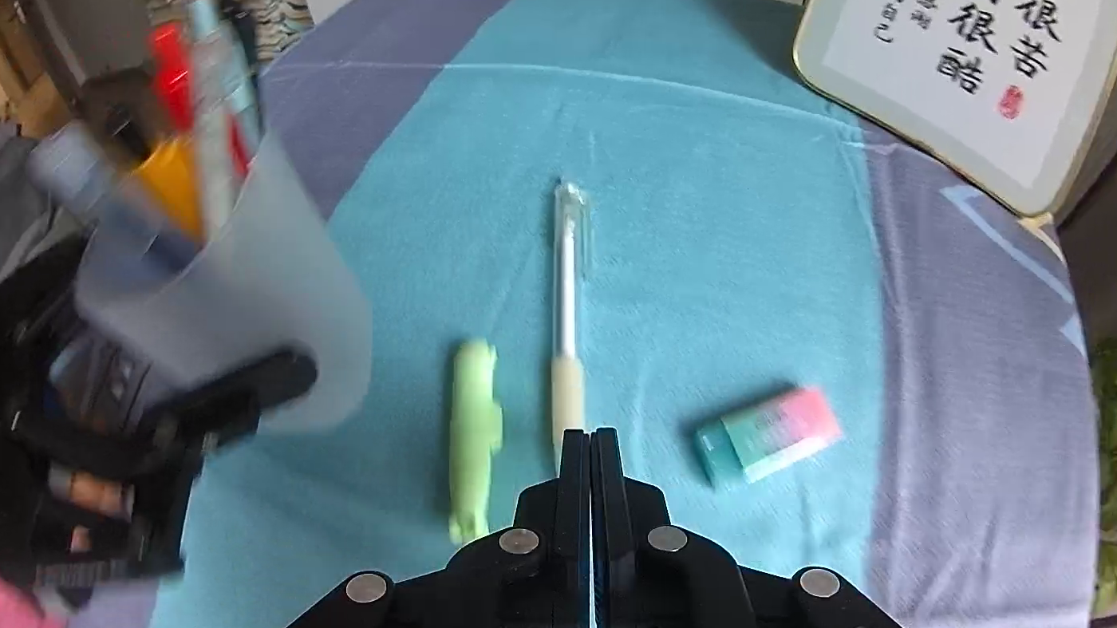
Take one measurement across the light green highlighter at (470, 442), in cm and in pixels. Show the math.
Real size ≈ 1.8 cm
Edge pixels: (448, 442), (503, 442)
Apparent size = 503 − 448 = 55 px
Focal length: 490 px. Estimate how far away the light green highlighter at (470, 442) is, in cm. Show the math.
Depth = focal length × real size / apparent size = 490 × 1.8 / 55 = 16.0 cm
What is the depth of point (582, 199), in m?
0.211
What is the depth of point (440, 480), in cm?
15.1
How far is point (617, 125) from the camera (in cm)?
23.7
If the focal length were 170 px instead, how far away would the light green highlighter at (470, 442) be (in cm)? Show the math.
Depth = focal length × real size / apparent size = 170 × 1.8 / 55 = 5.6 cm
